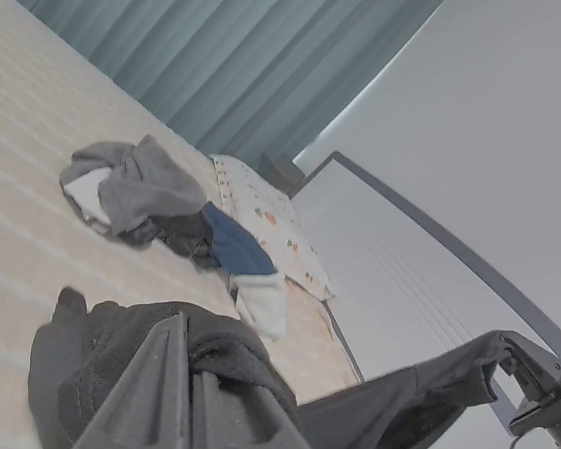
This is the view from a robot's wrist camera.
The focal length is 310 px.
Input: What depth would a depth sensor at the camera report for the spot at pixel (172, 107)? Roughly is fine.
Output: 1.5 m
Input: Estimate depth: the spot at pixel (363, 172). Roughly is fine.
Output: 1.3 m
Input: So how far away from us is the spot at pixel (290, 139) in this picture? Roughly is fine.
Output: 1.8 m
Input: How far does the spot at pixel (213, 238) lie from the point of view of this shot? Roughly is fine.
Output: 0.6 m
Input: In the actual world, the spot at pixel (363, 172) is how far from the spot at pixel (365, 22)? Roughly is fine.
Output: 0.9 m
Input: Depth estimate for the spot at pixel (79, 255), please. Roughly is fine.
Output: 0.3 m
